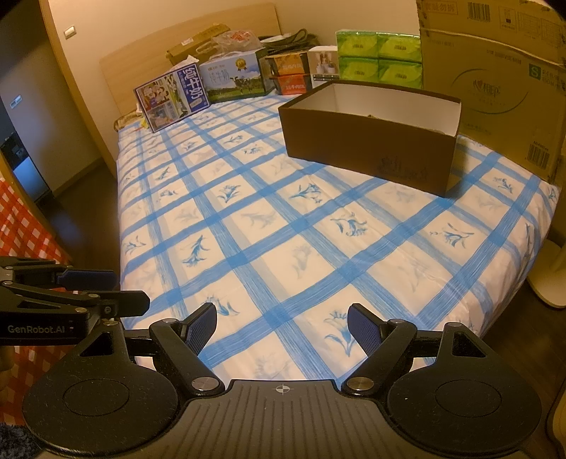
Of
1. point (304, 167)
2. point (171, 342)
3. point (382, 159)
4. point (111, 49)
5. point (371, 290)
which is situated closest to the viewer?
point (171, 342)

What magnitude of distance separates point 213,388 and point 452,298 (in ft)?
1.042

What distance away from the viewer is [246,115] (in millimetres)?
827

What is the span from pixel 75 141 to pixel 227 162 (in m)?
2.691

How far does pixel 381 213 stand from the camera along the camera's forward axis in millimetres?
398

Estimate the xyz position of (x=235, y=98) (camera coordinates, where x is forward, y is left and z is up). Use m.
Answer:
(1.010, 0.201, 0.625)

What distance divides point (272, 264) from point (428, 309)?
0.713ft

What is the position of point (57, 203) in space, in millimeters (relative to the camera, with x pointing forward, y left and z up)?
(2287, 2669, 465)

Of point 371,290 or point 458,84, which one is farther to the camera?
point 458,84

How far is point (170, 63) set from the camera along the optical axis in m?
1.353

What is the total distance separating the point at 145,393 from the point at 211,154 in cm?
68.5

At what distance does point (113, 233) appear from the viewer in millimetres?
1583

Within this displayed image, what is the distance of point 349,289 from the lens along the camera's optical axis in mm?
320

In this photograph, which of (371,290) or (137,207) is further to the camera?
(137,207)

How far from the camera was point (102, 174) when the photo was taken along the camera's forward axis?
2.338 meters

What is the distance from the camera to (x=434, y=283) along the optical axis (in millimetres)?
295

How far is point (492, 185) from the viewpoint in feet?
1.282

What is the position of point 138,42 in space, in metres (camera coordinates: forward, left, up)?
(1.170, 0.945, 1.325)

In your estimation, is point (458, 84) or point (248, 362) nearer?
point (248, 362)

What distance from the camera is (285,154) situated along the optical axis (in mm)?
579

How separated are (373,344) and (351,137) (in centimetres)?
41.4

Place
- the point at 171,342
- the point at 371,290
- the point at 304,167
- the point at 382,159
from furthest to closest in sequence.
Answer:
the point at 304,167 > the point at 382,159 > the point at 371,290 > the point at 171,342

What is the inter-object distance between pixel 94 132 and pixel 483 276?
2.138 meters
